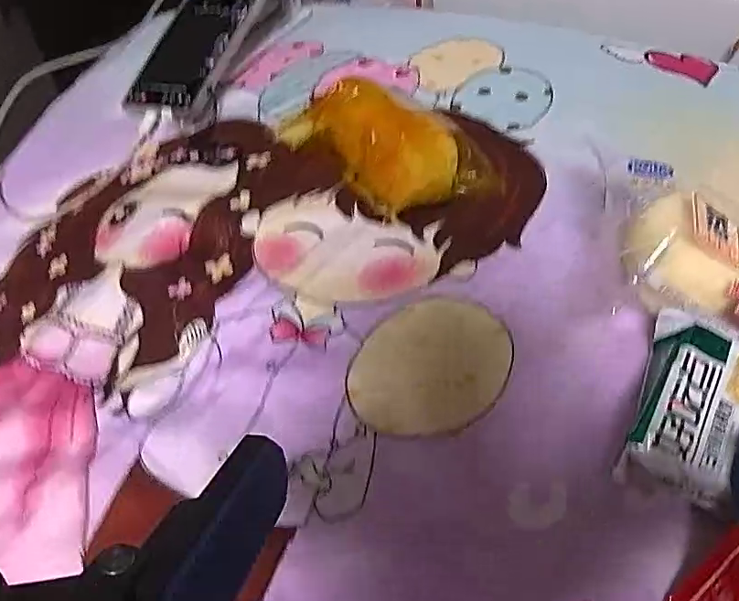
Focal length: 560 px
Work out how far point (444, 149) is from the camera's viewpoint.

25.5 cm

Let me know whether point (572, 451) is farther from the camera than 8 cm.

yes

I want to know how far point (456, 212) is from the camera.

26.7 cm

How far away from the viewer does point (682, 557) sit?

16.7 cm

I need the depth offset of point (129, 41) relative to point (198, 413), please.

19.0 cm

